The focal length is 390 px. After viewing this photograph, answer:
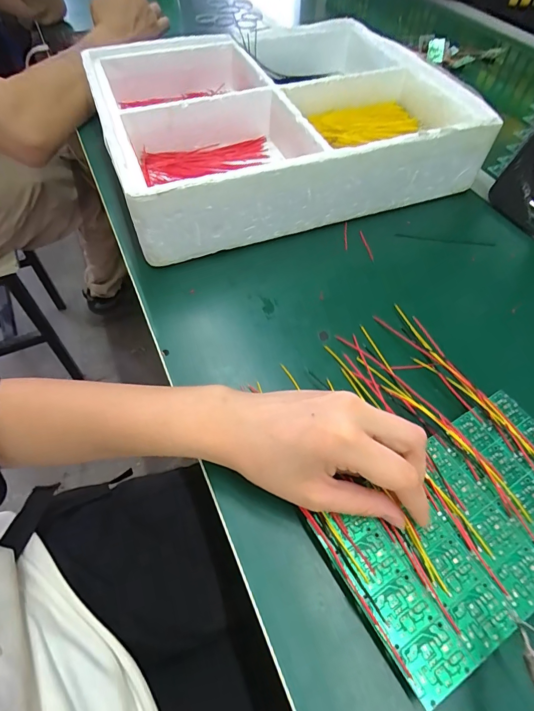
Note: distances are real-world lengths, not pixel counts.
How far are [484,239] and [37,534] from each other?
0.511 m

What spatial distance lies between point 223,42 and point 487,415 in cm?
54.3

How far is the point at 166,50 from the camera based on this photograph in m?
0.502

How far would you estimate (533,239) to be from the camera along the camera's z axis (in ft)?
1.347

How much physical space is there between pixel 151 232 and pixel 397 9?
1.126m

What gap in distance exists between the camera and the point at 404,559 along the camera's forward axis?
0.223m

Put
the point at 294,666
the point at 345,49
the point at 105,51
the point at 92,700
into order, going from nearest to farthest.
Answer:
1. the point at 294,666
2. the point at 92,700
3. the point at 105,51
4. the point at 345,49

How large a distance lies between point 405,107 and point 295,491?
19.00 inches

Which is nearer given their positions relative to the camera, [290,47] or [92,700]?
[92,700]

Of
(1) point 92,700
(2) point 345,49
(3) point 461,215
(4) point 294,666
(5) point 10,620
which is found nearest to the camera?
(4) point 294,666

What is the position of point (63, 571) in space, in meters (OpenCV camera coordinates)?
(-0.162, 0.171, 0.308)

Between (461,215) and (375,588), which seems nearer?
(375,588)

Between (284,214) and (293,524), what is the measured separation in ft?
0.903

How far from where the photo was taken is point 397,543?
228mm

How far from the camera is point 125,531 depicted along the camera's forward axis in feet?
1.085

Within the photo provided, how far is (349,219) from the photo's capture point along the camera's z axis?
412mm

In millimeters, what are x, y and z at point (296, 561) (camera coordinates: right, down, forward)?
(17, 123, 233)

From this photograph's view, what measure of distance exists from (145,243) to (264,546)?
0.881 ft

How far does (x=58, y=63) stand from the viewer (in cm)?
46.6

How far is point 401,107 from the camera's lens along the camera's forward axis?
0.470 meters

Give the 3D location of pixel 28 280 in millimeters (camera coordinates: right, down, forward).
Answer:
(-767, -240, 1251)

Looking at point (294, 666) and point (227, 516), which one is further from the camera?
point (227, 516)

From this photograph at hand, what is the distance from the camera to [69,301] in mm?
1362
